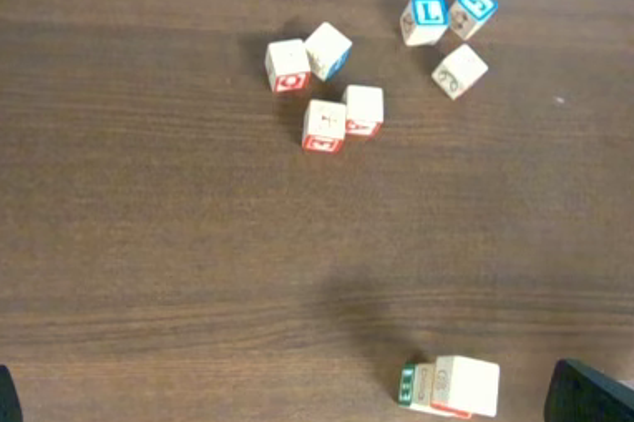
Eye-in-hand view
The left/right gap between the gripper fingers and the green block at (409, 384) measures 9 centimeters to the right.
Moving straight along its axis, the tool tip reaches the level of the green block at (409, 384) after 23 centimeters.
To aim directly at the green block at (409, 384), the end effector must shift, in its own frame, down.
